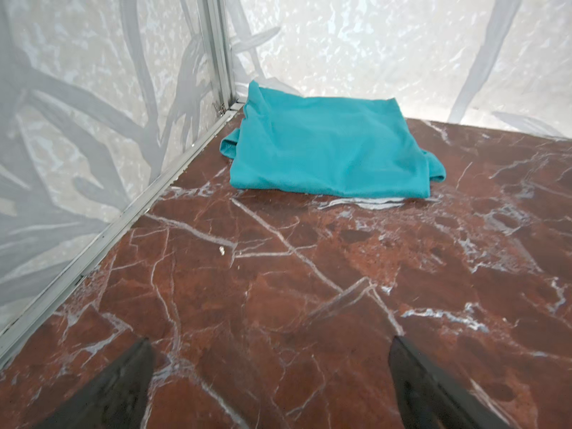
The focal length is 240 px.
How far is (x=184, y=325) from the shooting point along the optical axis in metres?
0.170

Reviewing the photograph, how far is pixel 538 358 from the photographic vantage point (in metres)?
0.164

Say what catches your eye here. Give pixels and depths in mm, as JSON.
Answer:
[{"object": "folded teal t-shirt", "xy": [330, 145], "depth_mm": 279}]

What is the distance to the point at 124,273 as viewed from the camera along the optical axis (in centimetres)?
19.6

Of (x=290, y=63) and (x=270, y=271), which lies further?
(x=290, y=63)

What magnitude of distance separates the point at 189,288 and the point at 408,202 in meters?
0.226

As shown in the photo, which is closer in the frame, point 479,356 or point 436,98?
point 479,356

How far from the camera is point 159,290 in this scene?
18.7cm

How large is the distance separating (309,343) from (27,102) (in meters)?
0.299

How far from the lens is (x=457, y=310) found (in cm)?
18.3

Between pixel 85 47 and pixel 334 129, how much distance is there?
27.6 cm

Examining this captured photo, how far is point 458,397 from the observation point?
0.067 meters

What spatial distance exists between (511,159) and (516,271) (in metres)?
0.166

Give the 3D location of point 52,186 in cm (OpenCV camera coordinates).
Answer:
(-23.4, -2.6, 22.4)

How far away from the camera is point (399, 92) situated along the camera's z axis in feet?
1.288

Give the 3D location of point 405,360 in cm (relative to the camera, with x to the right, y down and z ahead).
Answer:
(4.1, 4.7, 8.6)

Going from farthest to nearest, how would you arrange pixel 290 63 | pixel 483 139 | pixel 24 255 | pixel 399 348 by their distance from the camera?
1. pixel 290 63
2. pixel 483 139
3. pixel 24 255
4. pixel 399 348

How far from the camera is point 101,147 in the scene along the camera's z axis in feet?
0.865
